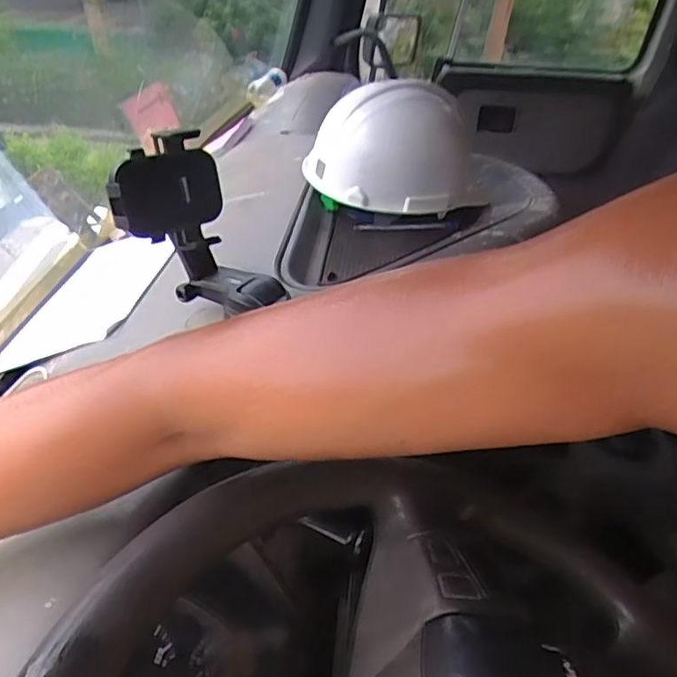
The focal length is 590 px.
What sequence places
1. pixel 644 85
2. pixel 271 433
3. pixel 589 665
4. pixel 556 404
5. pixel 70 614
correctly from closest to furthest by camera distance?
pixel 556 404, pixel 70 614, pixel 271 433, pixel 589 665, pixel 644 85

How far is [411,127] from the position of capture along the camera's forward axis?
0.812m

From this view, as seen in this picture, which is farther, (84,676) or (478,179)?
(478,179)

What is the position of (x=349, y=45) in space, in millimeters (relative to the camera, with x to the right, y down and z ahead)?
(41, -1093, 2214)

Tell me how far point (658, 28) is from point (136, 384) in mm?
1959

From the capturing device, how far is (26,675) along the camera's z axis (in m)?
0.207

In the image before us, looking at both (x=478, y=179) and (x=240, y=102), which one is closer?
(x=478, y=179)

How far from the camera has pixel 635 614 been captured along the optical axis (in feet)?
1.237

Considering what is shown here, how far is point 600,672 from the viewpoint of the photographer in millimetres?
327

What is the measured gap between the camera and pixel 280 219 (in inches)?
30.08

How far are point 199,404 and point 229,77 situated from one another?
1865 mm

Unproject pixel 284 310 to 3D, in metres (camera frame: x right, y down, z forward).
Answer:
(-0.025, -0.013, 0.278)

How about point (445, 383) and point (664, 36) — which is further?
point (664, 36)

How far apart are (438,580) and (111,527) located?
7.36 inches

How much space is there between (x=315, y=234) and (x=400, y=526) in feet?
1.500

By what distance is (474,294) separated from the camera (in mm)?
238

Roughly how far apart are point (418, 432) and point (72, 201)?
5.039 ft

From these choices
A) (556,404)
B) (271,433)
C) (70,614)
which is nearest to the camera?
(556,404)

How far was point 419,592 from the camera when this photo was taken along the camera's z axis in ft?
1.084

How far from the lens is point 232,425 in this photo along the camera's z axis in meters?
0.274

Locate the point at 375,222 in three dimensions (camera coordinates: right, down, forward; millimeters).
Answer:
(50, -155, 795)

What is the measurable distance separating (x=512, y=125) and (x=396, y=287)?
195.8 centimetres

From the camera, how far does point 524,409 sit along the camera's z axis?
8.34 inches
